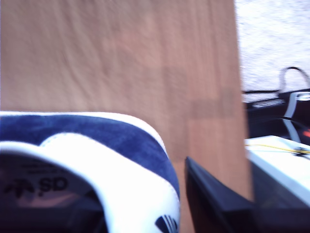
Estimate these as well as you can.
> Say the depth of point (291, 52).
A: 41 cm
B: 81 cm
B
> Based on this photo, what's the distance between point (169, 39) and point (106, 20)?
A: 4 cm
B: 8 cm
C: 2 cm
A
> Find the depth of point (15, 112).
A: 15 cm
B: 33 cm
A
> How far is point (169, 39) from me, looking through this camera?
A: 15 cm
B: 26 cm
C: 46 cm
A
